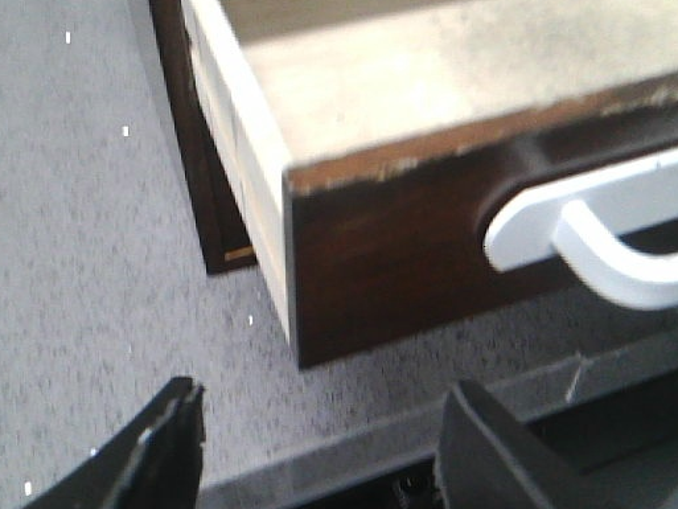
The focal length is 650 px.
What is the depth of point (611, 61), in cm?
31.0
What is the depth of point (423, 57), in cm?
31.4
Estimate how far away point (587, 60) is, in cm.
31.1
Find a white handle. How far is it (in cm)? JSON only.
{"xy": [570, 218], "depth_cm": 17.5}
